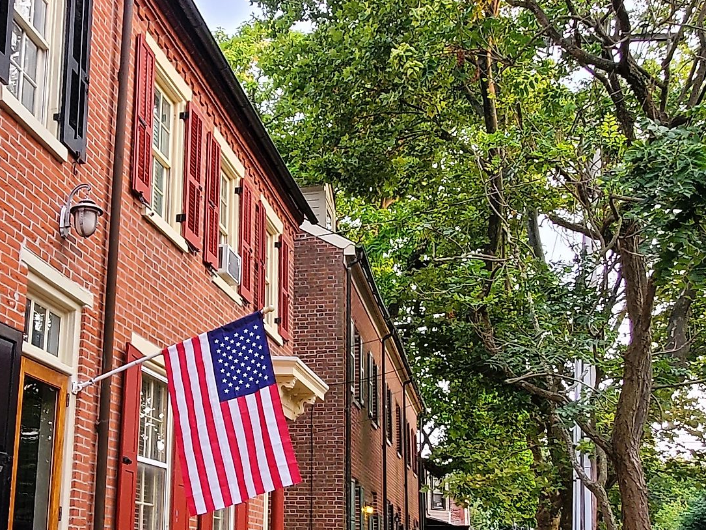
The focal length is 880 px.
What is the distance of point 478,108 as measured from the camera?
518 inches

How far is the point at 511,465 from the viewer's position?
109 feet

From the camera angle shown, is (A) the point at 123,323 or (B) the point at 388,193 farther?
(B) the point at 388,193

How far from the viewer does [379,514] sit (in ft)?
71.9

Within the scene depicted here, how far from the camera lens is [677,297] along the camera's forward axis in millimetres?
8563

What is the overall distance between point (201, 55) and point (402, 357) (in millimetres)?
18892

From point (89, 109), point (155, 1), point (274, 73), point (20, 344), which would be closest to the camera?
point (20, 344)

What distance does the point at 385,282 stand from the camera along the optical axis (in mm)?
22891

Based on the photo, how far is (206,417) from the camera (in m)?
6.74

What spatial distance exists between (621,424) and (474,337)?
9.77 meters

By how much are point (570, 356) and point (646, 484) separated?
6.22ft

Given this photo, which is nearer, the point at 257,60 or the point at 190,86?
the point at 190,86

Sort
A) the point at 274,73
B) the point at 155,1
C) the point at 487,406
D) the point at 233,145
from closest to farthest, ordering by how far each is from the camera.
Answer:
1. the point at 155,1
2. the point at 233,145
3. the point at 274,73
4. the point at 487,406

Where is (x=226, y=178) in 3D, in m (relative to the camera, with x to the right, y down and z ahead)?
(-1.76, -1.15, 12.04)

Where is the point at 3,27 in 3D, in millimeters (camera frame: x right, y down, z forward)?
(-2457, -1660, 6097)

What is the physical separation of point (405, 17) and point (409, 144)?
3912 mm

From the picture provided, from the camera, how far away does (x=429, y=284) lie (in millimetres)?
12406

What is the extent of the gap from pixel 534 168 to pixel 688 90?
6.70 feet

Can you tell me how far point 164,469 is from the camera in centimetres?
867

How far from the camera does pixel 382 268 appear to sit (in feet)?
69.7

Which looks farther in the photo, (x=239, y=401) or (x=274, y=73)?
(x=274, y=73)

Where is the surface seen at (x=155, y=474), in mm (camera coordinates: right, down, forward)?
(-1995, 2118, 8561)

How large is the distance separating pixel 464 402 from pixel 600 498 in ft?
41.3
